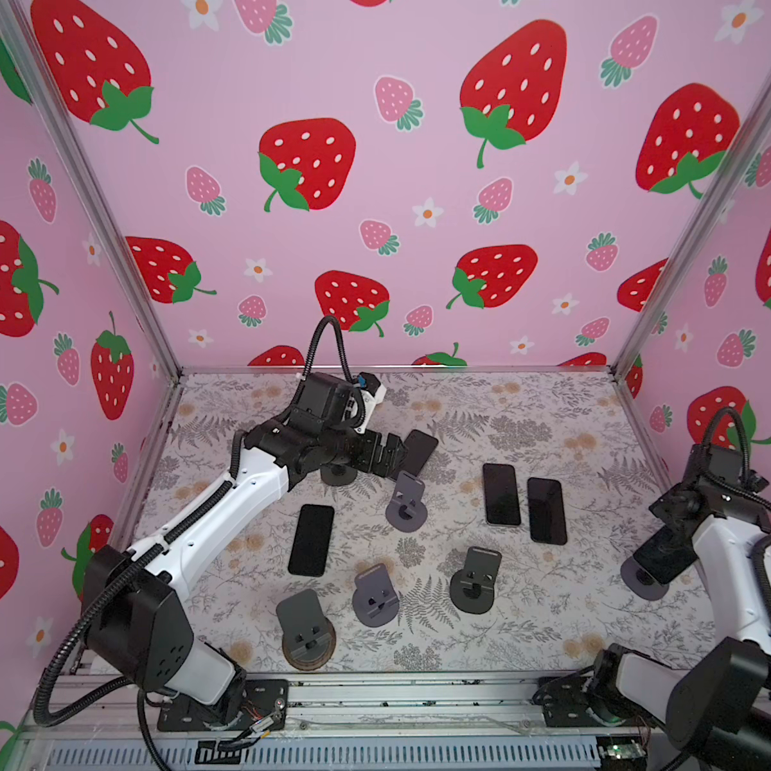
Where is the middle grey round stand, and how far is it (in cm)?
(407, 511), 91.6 cm
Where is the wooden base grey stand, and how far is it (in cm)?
(309, 637), 76.0 cm
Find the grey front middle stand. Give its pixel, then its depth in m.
(376, 602), 0.803 m
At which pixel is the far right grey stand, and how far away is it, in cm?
(632, 572), 89.9 cm
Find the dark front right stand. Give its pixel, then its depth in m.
(473, 588), 0.825 m
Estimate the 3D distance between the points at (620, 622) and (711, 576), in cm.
37.4
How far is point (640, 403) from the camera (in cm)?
121.6
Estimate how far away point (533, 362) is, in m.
1.27
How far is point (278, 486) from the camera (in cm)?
55.0
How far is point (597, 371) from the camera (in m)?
1.27
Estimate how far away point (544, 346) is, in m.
1.23
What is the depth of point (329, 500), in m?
0.99
